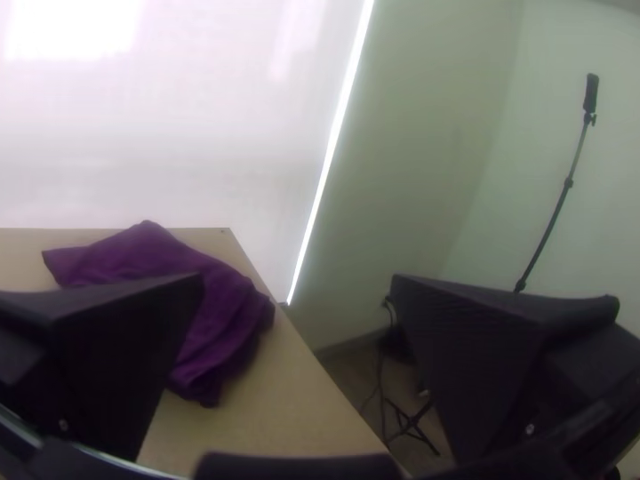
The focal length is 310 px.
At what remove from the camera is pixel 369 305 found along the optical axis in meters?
1.371

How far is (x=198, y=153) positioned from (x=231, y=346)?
19.00 inches

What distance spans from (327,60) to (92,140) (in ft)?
1.944

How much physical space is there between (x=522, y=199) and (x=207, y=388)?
1.450 meters

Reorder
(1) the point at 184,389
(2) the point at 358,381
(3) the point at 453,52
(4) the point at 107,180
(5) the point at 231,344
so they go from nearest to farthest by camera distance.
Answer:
(1) the point at 184,389 → (5) the point at 231,344 → (4) the point at 107,180 → (3) the point at 453,52 → (2) the point at 358,381

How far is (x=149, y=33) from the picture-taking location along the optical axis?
43.4cm

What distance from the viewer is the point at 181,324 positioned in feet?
0.284

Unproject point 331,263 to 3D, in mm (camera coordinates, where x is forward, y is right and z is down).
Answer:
(1077, 39, 83)

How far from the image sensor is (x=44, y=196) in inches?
18.64

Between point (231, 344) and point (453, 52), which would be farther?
point (453, 52)

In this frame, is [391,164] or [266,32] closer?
[266,32]

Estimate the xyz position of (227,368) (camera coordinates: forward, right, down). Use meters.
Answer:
(0.307, -0.100, 0.145)

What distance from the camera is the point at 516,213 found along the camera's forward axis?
123.1 cm

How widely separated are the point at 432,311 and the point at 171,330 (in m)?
0.076

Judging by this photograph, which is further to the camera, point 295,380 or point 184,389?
point 295,380

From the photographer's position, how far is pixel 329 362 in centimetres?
141.2

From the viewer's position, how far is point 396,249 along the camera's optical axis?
1239 millimetres

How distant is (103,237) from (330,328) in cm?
103.8

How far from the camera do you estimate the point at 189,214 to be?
0.711m

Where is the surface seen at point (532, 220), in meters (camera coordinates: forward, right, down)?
(1.168, 0.992, -0.060)

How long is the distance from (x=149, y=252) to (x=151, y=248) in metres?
0.011

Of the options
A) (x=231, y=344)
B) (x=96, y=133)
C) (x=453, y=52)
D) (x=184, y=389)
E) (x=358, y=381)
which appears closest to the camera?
(x=184, y=389)

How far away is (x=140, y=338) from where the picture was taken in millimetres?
64
